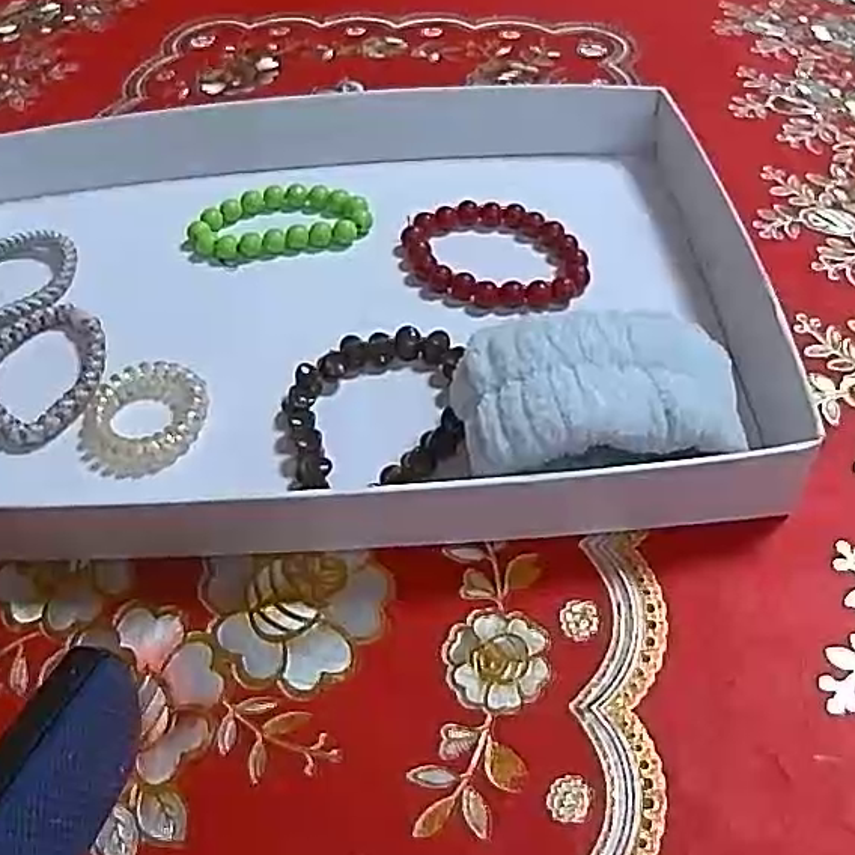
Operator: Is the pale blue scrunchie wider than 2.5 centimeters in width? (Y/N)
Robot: Y.
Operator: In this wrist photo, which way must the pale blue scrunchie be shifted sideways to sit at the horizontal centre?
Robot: Left.
